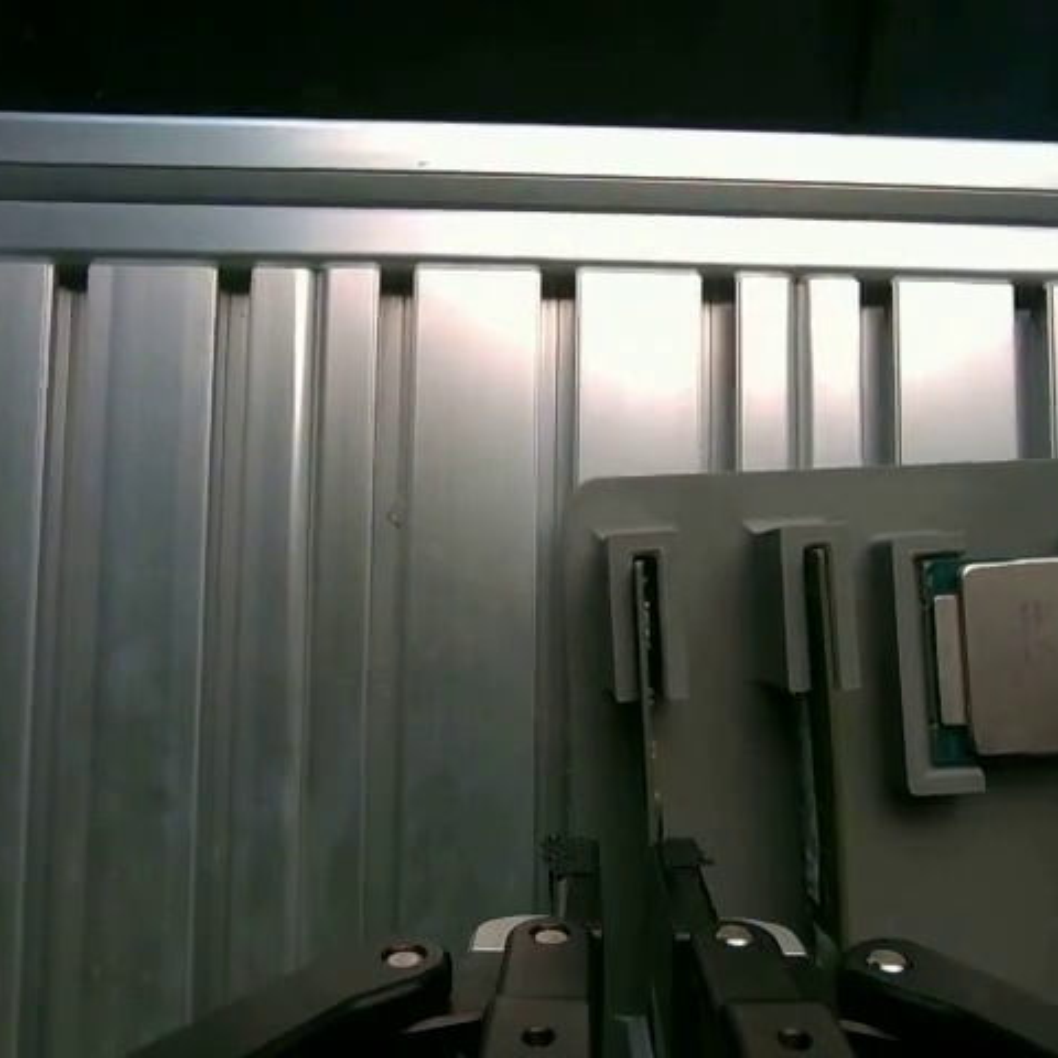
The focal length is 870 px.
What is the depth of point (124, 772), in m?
0.20
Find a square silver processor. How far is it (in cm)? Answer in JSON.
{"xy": [1048, 638], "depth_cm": 19.1}
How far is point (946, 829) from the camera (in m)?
0.20
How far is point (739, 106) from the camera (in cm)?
112.5
